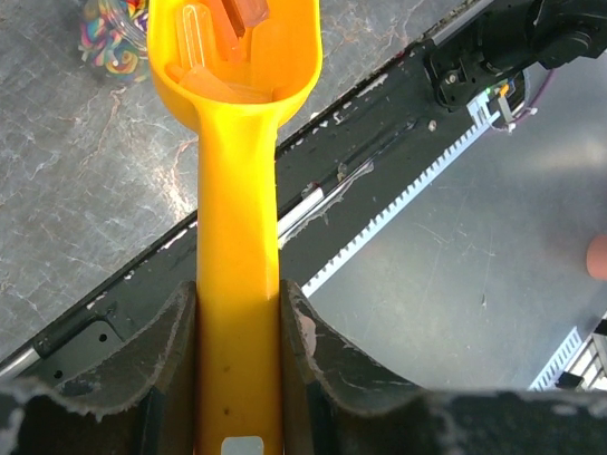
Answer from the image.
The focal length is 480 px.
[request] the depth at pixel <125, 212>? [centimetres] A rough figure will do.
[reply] Roughly 36 centimetres.
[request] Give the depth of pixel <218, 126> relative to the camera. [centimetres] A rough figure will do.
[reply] Roughly 14 centimetres.
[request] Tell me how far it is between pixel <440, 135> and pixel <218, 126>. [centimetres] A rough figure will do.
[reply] Roughly 45 centimetres.
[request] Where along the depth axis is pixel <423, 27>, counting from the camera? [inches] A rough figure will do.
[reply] Roughly 21 inches.
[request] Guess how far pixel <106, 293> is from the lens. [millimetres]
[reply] Roughly 358 millimetres.
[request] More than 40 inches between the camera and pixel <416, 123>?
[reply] Nope.
